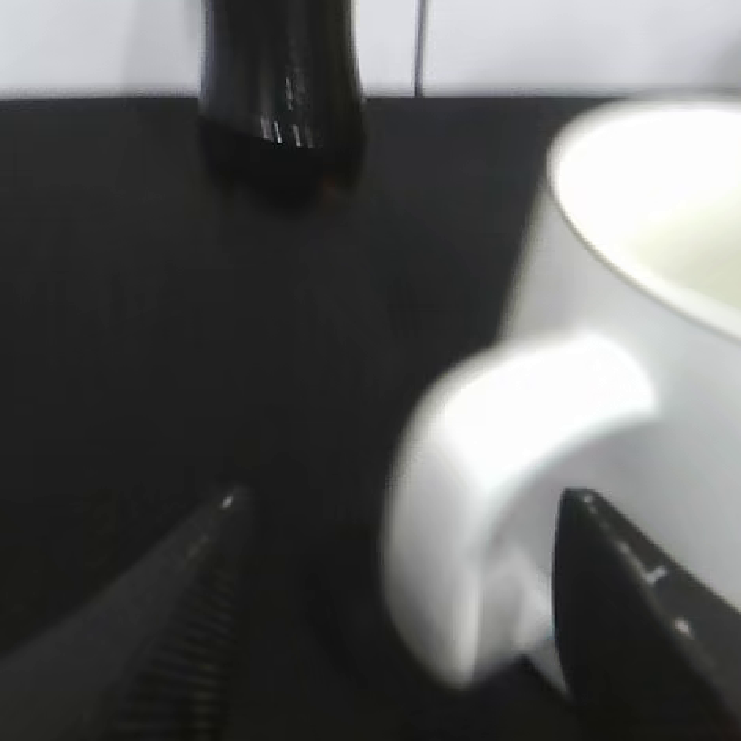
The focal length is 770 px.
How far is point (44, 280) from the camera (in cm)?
22.7
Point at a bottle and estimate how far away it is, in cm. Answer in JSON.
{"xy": [282, 104], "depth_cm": 25.6}
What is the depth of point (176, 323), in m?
0.215
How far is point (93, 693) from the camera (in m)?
0.066
